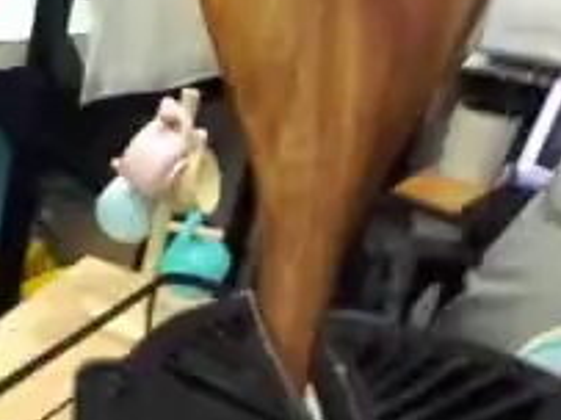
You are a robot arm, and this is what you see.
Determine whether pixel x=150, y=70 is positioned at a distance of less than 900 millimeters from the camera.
no
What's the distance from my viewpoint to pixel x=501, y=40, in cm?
234.7 centimeters
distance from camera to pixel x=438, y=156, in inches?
88.4 inches
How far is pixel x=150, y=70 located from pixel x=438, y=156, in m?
0.721 meters
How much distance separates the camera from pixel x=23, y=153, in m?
1.614 meters
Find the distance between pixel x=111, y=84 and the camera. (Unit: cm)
172.3 centimeters
